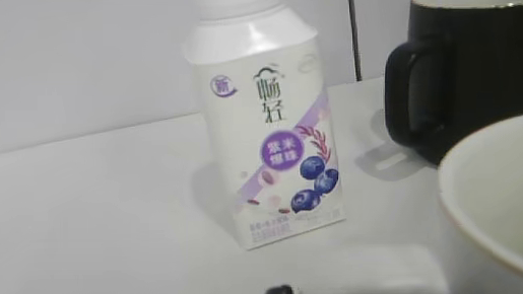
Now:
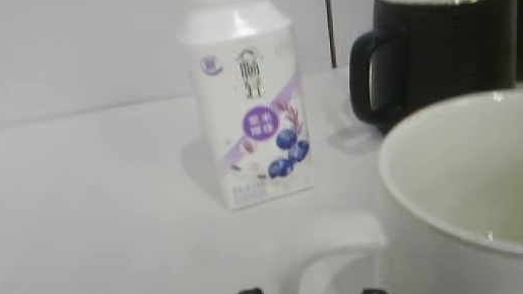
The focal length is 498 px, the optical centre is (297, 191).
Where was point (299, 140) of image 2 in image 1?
[327, 168]
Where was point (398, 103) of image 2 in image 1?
[440, 123]
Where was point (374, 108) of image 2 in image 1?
[413, 128]
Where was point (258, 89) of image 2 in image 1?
[279, 112]
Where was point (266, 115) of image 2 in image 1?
[288, 140]
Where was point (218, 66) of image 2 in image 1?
[232, 87]
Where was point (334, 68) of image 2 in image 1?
[359, 81]
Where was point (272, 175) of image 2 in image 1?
[296, 209]
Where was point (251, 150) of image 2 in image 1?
[271, 182]
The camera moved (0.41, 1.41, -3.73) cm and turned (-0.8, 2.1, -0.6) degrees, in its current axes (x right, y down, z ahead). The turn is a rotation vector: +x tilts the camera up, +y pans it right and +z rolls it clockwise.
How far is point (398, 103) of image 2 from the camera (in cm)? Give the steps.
Match in image 1: (440, 123)
Lens distortion: small
Corrected for the turn = (440, 123) rotated by (0.8, -2.1, 0.6) degrees = (421, 118)
Disparity in x = 421 - 398 = 23 px
Pixels from centre = 421 - 297 = 124 px
Depth = (focal length × move right - pixels from centre × move ahead) / disparity = (498 × 0.41 - 124 × (-3.73)) / 23 = (204.18 - (-462.52)) / 23 = 666.7 / 23 = 29.0 cm
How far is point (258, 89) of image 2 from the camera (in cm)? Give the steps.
Match in image 1: (279, 112)
Lens distortion: small
Corrected for the turn = (279, 112) rotated by (0.8, -2.1, 0.6) degrees = (261, 104)
Disparity in y = 104 - 89 = 15 px
Pixels from centre = 104 - 191 = -87 px
Depth = (focal length × move down - pixels from centre × move ahead) / disparity = (498 × 1.41 - (-87) × (-3.73)) / 15 = (702.18 - 324.51) / 15 = 377.67 / 15 = 25.2 cm
